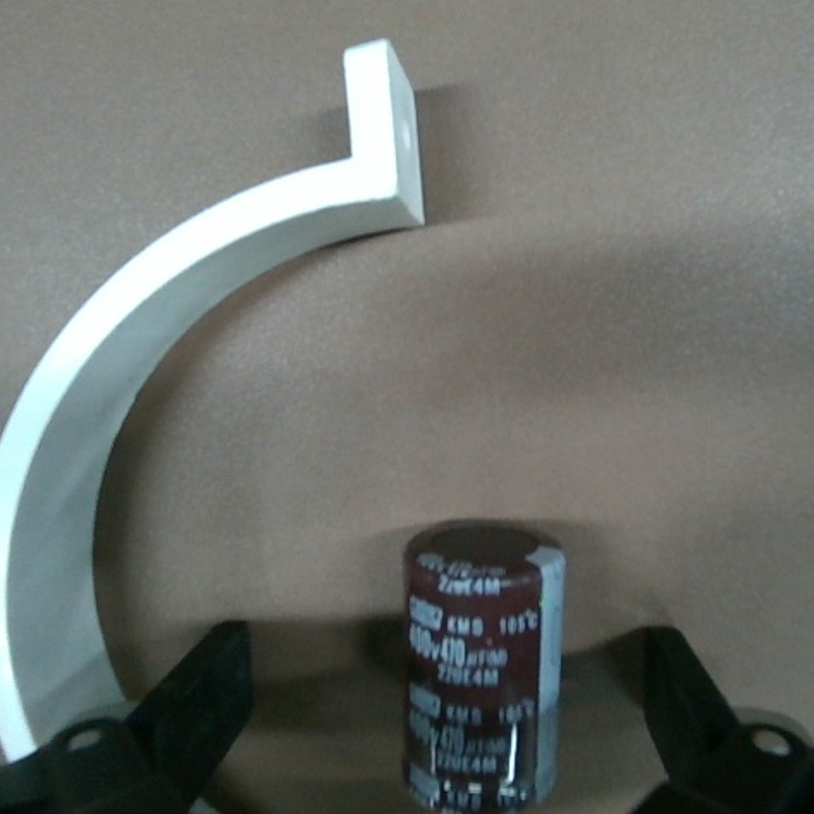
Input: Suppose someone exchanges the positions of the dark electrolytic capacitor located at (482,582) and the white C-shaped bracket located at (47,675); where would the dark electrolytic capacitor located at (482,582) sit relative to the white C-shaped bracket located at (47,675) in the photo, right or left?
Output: left
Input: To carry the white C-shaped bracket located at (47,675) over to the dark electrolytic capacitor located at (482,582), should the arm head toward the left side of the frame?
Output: no
